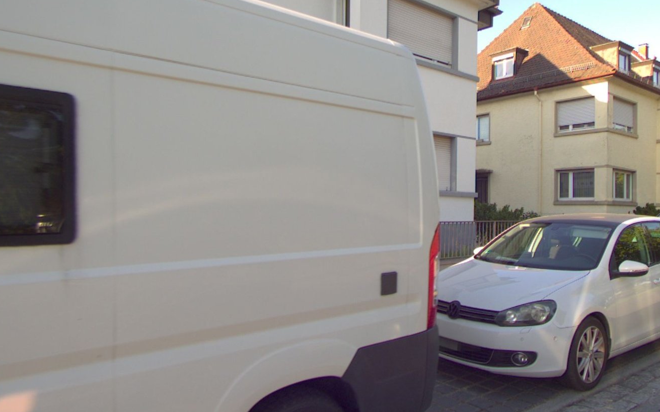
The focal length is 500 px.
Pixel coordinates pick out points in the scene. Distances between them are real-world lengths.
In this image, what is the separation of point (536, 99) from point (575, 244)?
18.3 metres

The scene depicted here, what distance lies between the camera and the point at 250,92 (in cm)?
219

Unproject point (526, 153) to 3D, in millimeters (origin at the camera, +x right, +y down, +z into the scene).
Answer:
(9434, -2447, 23158)

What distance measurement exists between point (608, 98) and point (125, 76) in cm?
2229

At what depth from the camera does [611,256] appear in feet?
14.7

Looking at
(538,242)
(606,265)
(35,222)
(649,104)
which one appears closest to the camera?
(35,222)

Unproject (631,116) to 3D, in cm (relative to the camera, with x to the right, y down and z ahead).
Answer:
(1364, -390, 2141)

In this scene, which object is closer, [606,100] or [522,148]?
[606,100]

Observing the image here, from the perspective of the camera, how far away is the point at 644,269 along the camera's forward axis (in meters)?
4.54

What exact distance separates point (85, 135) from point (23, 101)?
200 mm

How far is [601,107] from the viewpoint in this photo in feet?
66.3

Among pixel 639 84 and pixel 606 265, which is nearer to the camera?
pixel 606 265

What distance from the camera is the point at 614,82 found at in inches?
792

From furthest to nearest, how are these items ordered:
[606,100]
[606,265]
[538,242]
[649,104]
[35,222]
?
[649,104] > [606,100] > [538,242] > [606,265] > [35,222]

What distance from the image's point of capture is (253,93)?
2187 mm

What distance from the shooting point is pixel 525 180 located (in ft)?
76.0

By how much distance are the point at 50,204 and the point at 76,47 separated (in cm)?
52

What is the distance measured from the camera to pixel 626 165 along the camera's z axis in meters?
20.9

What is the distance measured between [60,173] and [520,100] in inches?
963

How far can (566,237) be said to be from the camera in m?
5.72

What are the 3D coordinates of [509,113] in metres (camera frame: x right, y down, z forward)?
(8.91, -4.40, 23.91)

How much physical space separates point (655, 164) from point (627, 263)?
2241cm

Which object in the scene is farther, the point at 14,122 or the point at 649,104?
the point at 649,104
